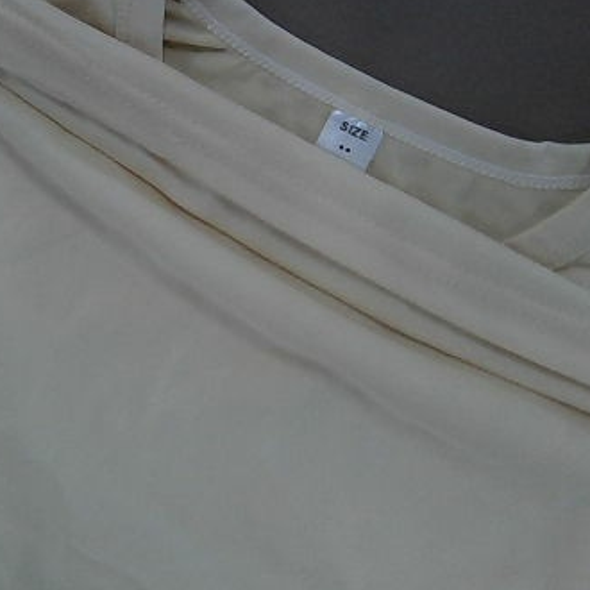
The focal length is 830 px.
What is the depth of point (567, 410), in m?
0.282
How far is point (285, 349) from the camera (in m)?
0.306
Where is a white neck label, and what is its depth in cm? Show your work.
Position in the image: (351, 138)
Edge pixels: (324, 125), (375, 151)
Size in the image = √((375 - 324)² + (151 - 125)²) = 57 px
Physical size ≈ 2.0 cm
Distance = focal length · physical size / size in the image = 830 · 2.0 / 57 = 29.1 cm
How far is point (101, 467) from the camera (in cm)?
32.3
